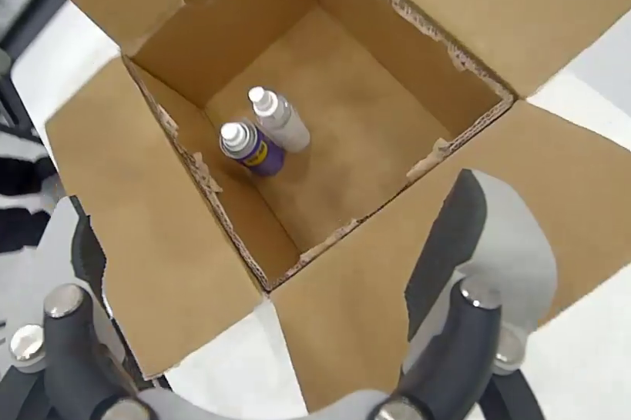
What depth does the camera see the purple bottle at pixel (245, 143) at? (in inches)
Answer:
Roughly 15.0 inches.
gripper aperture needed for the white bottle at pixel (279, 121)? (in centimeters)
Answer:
Roughly 4.1 centimeters.
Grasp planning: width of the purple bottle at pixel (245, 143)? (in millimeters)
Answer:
Roughly 41 millimeters.
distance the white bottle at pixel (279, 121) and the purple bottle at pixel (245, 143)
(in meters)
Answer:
Roughly 0.042 meters.
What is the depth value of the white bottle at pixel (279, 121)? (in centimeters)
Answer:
Roughly 38.6 centimeters.
